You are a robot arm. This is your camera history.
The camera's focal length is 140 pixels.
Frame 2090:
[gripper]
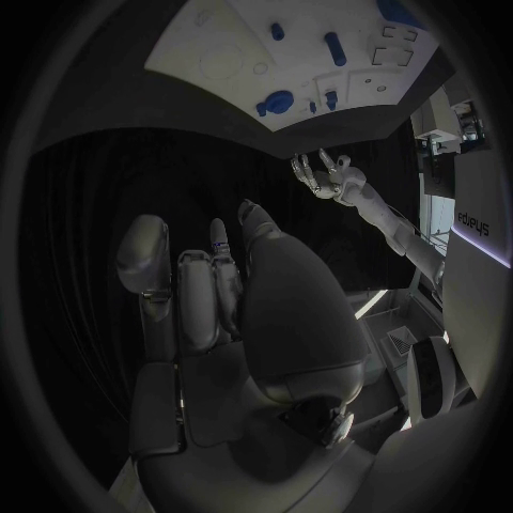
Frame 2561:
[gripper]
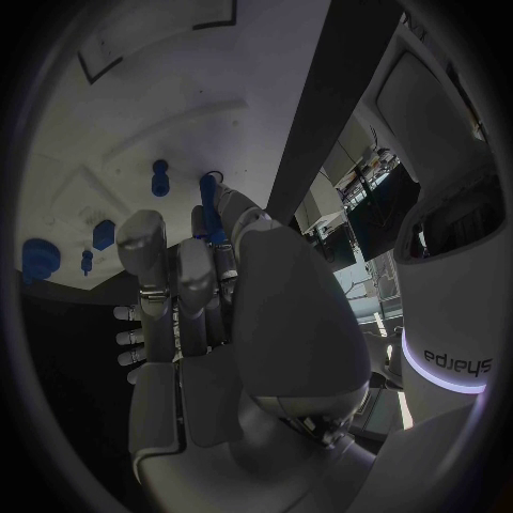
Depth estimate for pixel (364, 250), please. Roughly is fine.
Relative to the camera, pixel (364, 250) sits at a depth of 897 millimeters.
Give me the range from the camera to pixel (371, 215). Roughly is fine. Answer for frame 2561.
Along the camera's viewing axis, pixel (371, 215) is 802 millimeters out.
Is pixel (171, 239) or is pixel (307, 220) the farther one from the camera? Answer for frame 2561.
Depth comparison of pixel (171, 239) and pixel (307, 220): the farther is pixel (307, 220).
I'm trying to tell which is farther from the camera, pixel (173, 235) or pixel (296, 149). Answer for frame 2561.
Of pixel (173, 235) and pixel (296, 149), the one with the larger depth is pixel (173, 235).
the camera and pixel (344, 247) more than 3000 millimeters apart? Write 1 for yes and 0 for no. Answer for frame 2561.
0
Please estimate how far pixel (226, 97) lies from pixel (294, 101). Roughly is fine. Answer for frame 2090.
Pixel (226, 97) and pixel (294, 101) sit about 156 millimeters from each other.
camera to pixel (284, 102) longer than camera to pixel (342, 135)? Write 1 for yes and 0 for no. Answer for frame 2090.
0
